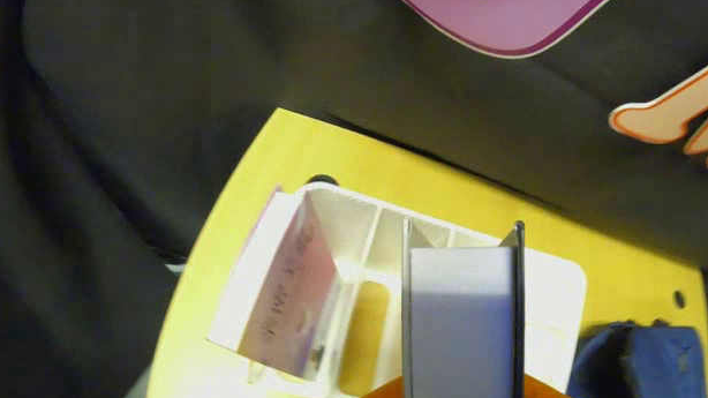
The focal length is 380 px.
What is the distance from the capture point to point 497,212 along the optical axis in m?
0.628

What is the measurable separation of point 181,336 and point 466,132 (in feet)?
1.696

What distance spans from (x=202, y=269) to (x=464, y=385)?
1.615ft

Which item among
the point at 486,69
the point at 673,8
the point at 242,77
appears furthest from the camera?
the point at 242,77

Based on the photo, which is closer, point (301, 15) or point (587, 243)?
point (301, 15)

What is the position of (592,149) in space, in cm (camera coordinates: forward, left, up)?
(40.6, -30.5, 8.1)

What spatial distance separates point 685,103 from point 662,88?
33mm

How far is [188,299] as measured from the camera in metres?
0.478

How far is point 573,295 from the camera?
0.369 metres

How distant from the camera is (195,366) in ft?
1.401

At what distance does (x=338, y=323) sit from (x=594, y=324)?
45.5 cm

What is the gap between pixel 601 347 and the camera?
1.429 feet

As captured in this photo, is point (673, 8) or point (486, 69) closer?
point (673, 8)

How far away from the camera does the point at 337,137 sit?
2.185 ft

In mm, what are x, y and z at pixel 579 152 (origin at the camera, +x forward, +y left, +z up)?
(424, -296, 77)

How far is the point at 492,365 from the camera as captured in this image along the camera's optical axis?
9.0 cm

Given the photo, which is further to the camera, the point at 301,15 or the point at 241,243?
the point at 241,243

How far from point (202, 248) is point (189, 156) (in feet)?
0.695

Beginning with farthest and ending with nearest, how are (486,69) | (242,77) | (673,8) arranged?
(242,77), (486,69), (673,8)

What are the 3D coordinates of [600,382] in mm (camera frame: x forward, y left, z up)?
(408, -359, -327)

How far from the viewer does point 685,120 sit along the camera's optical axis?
0.908 ft

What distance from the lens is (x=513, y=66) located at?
345 mm

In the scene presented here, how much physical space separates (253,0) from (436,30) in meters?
0.231
